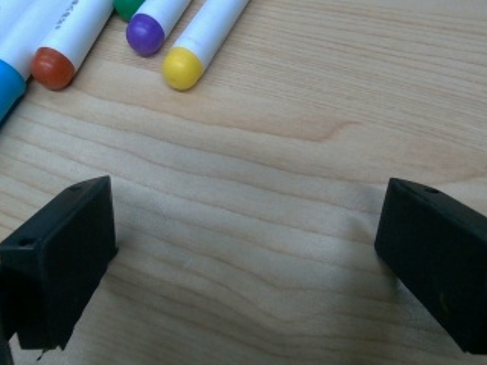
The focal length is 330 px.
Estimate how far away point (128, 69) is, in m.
0.137
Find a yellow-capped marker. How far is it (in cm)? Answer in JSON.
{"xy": [192, 53], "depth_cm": 12.3}
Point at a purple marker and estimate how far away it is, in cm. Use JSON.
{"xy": [155, 19], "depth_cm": 13.2}
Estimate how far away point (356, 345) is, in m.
0.090
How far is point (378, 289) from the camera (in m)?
0.097
